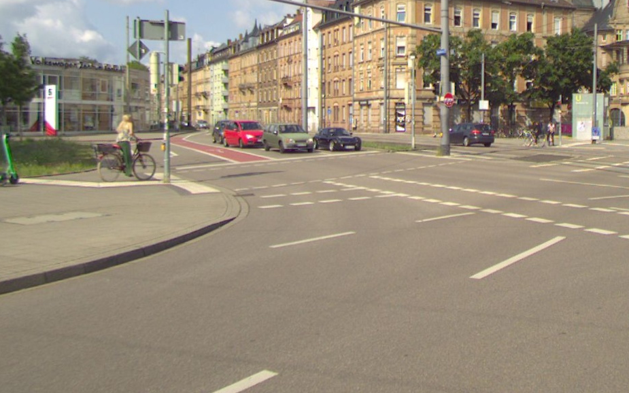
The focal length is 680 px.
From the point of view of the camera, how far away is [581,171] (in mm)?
20348

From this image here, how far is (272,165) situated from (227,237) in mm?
15541

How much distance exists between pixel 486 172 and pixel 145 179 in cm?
991

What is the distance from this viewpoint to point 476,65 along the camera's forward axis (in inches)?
2525

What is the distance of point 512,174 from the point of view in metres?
19.1

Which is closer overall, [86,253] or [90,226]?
[86,253]

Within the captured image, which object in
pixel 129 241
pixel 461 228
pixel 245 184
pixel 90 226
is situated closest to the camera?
pixel 129 241

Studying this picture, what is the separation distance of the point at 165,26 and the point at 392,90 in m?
57.0

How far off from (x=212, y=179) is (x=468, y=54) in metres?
47.7

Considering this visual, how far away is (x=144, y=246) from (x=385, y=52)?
219 feet

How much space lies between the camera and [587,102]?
58504 mm

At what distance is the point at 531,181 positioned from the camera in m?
16.8

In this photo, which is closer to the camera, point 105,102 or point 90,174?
point 90,174

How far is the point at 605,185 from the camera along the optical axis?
15574mm

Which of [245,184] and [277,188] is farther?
[245,184]

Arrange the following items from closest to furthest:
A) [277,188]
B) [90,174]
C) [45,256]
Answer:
[45,256] < [277,188] < [90,174]

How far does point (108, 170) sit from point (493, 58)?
2037 inches

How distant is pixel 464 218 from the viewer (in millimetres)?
10718

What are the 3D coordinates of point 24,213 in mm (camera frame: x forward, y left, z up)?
(12254, 4905, -243)

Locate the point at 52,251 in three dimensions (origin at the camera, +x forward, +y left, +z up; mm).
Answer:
(8261, 2980, -591)

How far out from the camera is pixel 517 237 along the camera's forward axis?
28.8 feet

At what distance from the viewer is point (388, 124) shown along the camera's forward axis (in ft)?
244

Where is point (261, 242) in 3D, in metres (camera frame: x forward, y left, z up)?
(9.00, 0.66, -0.56)
